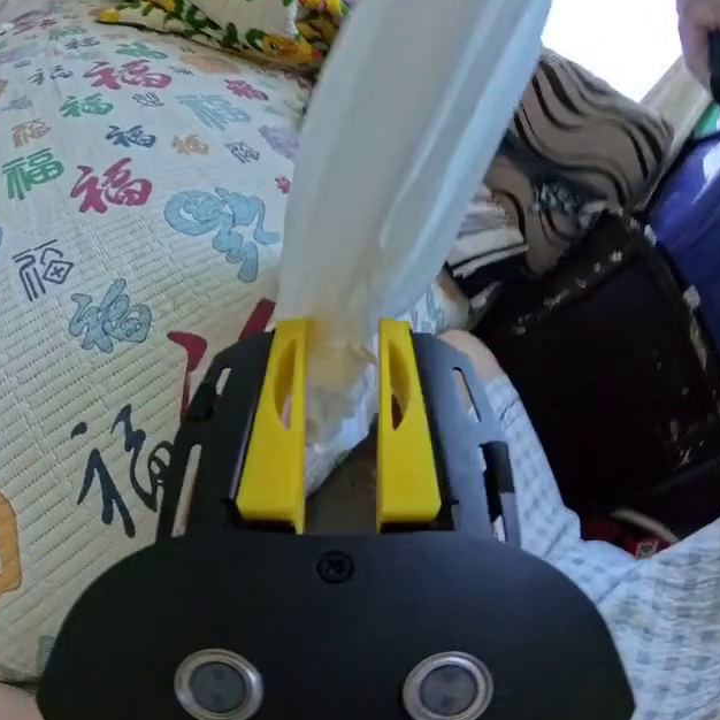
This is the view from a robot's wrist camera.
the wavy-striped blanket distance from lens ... 25in
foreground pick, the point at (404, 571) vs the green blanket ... not in frame
